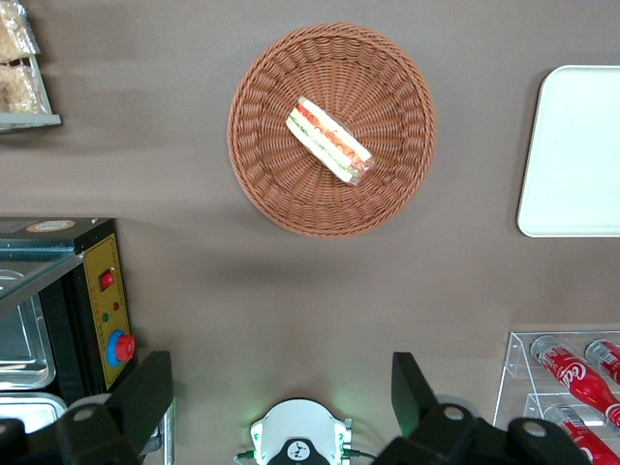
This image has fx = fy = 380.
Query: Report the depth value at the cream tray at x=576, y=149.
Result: Around 595 millimeters
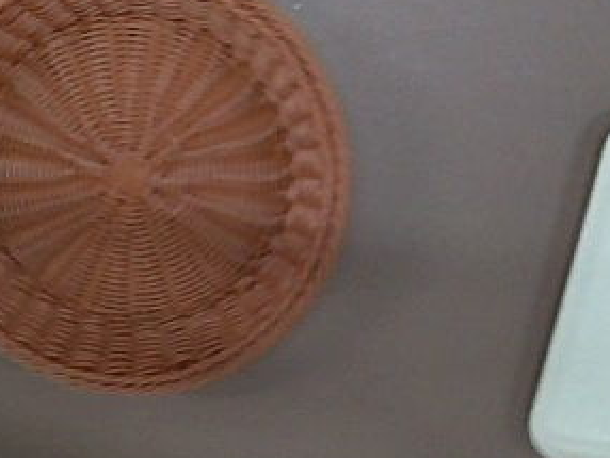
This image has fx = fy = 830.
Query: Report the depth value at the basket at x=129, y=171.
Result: Around 574 millimeters
